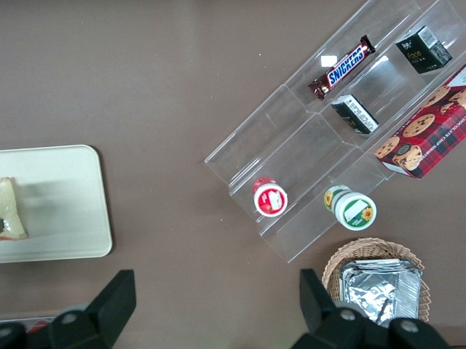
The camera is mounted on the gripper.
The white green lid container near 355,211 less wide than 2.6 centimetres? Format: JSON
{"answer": false}

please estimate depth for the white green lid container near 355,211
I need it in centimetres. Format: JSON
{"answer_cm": 38}

